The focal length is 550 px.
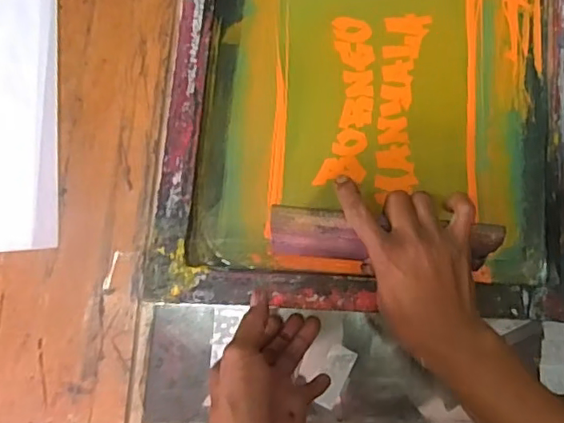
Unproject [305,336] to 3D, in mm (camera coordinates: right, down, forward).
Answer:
(25, 113, 511)

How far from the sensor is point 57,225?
54.9cm

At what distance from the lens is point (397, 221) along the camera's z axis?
1.409ft

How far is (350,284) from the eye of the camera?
1.621 feet

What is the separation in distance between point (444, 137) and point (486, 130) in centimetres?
4.3

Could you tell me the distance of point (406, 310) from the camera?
40.5cm

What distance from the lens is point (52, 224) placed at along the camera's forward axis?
0.549 meters

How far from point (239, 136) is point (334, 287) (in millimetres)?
175

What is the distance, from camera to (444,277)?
407 mm

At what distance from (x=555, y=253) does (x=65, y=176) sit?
47.3cm

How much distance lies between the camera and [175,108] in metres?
0.522

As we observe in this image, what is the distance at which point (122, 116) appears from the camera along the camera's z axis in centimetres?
55.8

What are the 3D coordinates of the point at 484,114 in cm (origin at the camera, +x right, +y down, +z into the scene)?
(20.9, -10.0, 53.4)

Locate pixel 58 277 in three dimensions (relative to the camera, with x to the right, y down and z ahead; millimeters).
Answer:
(-200, 59, 544)

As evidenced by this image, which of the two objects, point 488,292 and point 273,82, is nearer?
point 488,292

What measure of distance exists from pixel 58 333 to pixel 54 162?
159 mm

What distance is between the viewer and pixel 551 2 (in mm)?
531

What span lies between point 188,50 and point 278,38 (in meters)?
0.090

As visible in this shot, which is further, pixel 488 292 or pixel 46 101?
pixel 46 101

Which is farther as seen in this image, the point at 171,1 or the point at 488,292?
the point at 171,1

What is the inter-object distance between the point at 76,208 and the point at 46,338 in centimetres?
12.0
